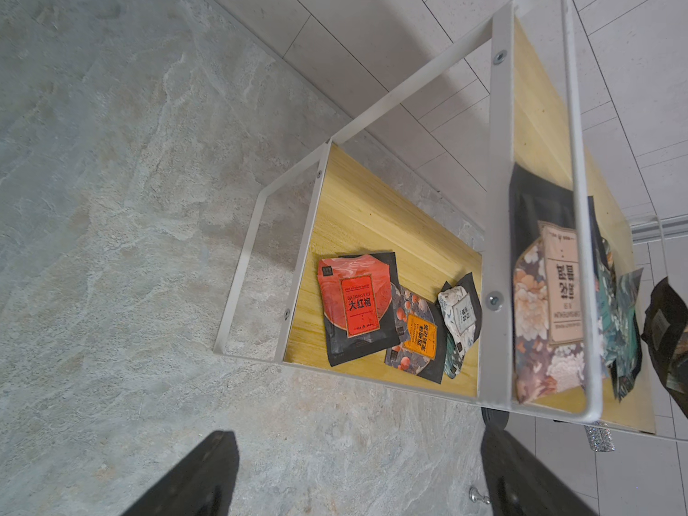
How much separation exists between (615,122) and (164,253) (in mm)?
680

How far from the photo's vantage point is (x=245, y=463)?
1.165 feet

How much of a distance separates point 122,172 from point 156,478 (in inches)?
11.35

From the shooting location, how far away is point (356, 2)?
44.4 centimetres

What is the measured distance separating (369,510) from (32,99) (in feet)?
1.971

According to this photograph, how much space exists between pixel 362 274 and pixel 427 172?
1.491 ft

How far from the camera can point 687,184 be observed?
0.533 metres

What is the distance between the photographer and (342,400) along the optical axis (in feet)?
1.469

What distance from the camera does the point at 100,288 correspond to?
305 millimetres

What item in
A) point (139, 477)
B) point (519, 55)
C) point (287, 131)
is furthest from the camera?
point (287, 131)

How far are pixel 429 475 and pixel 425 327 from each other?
36.2 cm

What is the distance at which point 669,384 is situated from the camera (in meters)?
0.235

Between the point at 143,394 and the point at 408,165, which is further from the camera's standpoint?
the point at 408,165

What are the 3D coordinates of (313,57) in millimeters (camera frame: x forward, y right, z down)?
(482, -46, -287)

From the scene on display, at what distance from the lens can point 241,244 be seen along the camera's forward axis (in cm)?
39.3

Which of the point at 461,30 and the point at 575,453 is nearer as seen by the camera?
the point at 461,30

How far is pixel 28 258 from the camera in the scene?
0.915 ft

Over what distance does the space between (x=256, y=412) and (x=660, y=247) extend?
869 mm

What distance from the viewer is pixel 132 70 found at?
353mm

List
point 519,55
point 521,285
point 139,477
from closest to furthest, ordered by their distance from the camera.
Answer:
point 521,285
point 519,55
point 139,477

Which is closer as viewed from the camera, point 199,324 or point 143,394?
point 143,394

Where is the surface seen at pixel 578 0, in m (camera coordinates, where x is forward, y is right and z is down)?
(0.368, 0.288, -0.296)

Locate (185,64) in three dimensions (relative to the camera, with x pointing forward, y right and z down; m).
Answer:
(0.388, -0.190, -0.218)
